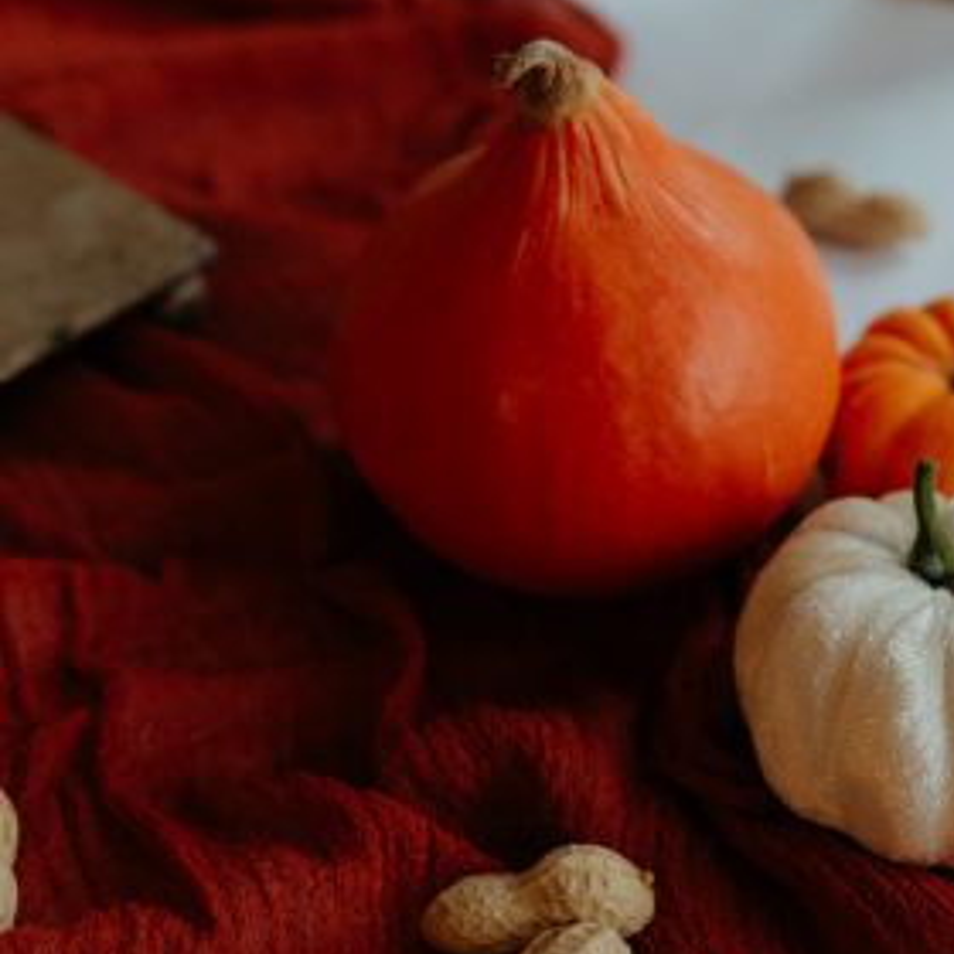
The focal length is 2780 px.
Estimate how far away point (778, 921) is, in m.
0.62
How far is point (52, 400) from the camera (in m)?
0.75
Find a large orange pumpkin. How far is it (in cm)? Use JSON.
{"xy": [587, 349], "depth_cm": 66.0}
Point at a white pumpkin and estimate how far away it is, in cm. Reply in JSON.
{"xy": [942, 676], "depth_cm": 62.0}
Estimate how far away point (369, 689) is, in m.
0.67
